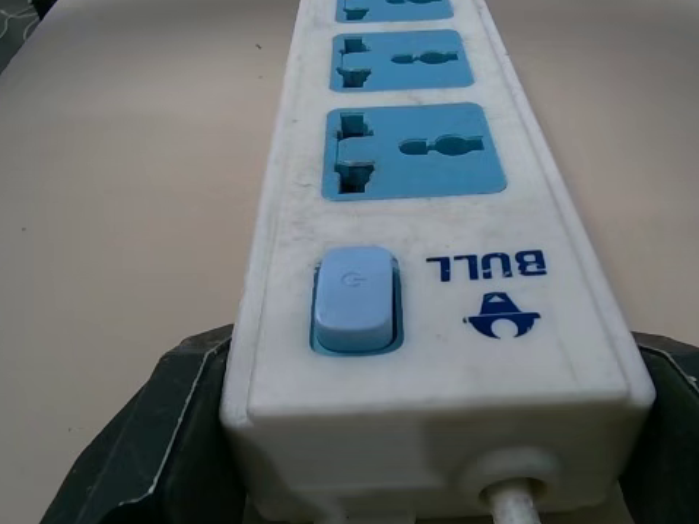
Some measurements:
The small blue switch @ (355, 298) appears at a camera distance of 0.078 m.
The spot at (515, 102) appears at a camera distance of 0.126 m.
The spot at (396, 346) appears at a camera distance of 0.076 m.
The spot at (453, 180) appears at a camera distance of 0.104 m.
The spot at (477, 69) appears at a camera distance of 0.138 m.
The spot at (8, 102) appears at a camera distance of 0.225 m.
